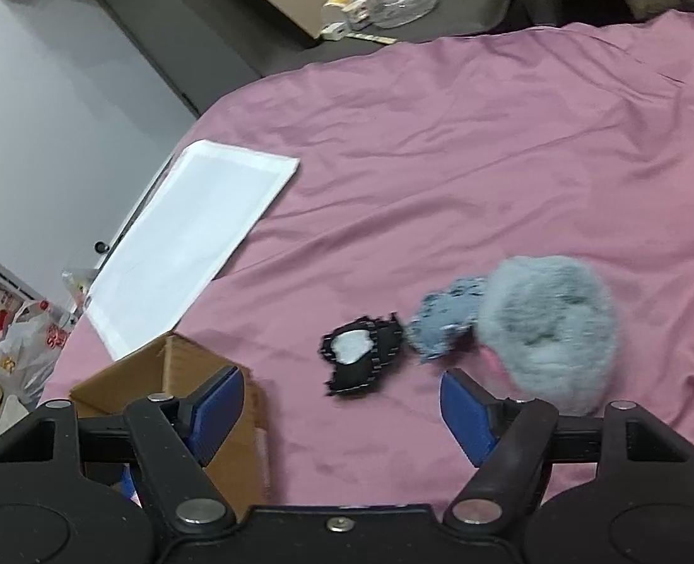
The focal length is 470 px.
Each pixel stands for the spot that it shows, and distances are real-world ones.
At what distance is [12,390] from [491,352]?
190.6 centimetres

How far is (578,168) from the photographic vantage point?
31.8 cm

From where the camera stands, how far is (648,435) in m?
0.074

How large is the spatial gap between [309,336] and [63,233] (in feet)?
4.408

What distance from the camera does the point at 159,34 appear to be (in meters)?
1.358

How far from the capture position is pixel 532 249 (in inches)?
12.09

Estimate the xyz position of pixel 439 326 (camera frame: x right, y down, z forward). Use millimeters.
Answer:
(57, 27, 287)

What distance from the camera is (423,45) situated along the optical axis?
50.1 cm

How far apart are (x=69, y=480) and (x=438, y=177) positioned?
1.227 ft

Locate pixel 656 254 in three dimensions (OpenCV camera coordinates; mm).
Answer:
(203, -16, 261)

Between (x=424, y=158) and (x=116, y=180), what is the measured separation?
1400 millimetres

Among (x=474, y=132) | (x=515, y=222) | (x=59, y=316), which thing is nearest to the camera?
(x=515, y=222)

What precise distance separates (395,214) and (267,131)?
0.281m

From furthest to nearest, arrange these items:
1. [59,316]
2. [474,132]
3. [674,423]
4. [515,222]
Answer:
[59,316], [474,132], [515,222], [674,423]

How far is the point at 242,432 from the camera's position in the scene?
29.4 cm

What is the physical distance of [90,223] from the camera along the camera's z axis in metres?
1.418

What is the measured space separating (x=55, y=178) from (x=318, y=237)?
1306 mm

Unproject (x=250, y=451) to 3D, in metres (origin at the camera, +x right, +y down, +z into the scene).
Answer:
(-0.063, 0.111, 0.291)

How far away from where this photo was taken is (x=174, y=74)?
153.3 cm

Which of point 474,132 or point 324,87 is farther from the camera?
point 324,87

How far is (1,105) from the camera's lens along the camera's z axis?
109.1cm

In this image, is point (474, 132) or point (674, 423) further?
point (474, 132)

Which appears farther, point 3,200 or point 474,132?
point 3,200
